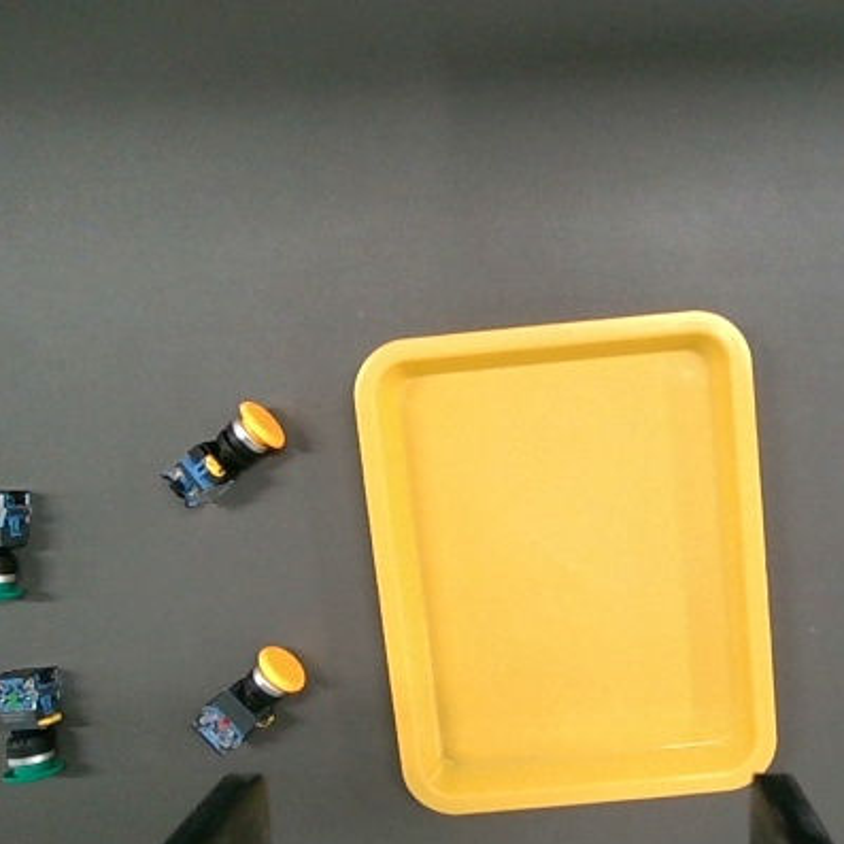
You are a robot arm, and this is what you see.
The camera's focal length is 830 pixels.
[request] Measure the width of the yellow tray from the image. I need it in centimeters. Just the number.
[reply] 26.7
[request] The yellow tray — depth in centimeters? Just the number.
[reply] 59.0
